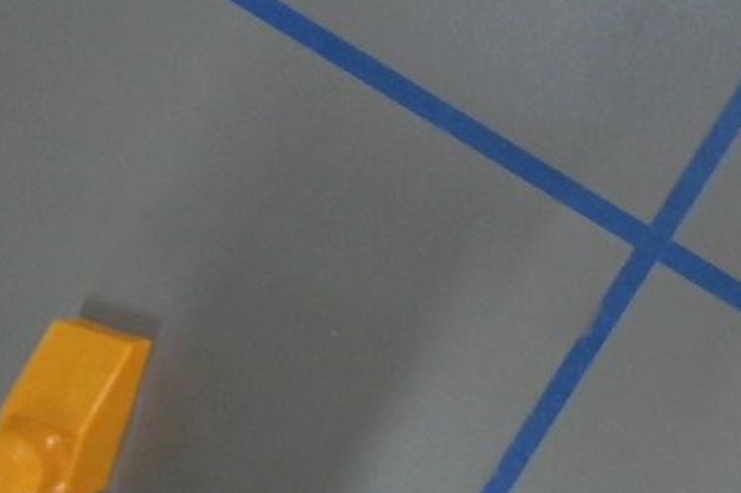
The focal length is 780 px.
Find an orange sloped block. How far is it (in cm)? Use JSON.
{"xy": [47, 458], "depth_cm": 26.7}
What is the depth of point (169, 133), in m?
0.31
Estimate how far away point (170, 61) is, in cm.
30.7
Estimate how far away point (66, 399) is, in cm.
28.0
